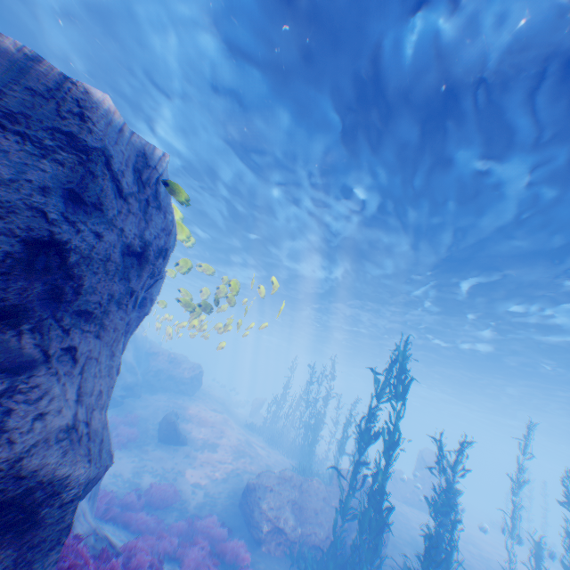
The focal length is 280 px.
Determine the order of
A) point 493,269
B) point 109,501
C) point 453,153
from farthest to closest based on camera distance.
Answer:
1. point 493,269
2. point 109,501
3. point 453,153

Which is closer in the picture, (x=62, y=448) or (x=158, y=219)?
(x=62, y=448)

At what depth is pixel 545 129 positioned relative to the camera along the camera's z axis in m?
7.76

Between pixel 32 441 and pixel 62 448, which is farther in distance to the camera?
pixel 62 448

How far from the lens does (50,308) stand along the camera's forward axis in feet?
12.5

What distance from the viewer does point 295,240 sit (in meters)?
18.2

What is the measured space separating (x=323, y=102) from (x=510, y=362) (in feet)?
79.7

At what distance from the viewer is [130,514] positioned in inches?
398

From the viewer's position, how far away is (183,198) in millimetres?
5117

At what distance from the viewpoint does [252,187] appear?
49.4 feet

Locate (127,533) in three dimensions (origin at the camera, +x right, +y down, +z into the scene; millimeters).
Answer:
(-5287, 8373, 9586)

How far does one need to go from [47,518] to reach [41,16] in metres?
16.1

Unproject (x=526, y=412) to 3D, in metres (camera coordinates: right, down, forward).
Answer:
(28.37, 14.99, 33.44)

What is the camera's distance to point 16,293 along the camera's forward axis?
10.6ft

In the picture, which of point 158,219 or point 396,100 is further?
point 396,100

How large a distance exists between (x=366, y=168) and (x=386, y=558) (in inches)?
620

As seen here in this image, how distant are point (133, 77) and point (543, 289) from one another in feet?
66.8

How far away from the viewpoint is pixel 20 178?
3.07 m

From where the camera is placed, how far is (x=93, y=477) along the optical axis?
12.8 feet

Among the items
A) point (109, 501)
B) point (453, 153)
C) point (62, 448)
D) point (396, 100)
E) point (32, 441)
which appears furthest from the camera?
point (109, 501)

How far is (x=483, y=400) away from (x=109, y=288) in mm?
44434

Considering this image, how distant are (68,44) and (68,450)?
600 inches

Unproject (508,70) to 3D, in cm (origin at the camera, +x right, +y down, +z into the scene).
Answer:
(546, -524, 697)
